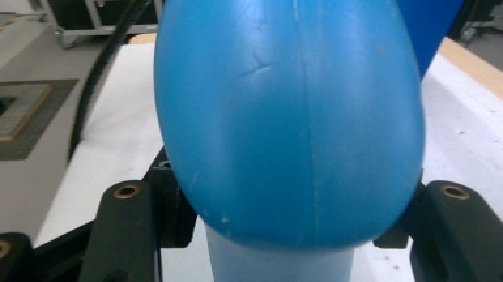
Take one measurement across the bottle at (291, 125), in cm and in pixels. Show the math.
Actual size ≈ 5.5 cm
Endpoints: (160, 125), (422, 125)
Size in the image = 422 - 160 = 262 px
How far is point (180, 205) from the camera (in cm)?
7.5
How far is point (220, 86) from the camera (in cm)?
5.1
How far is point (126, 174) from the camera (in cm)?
26.5
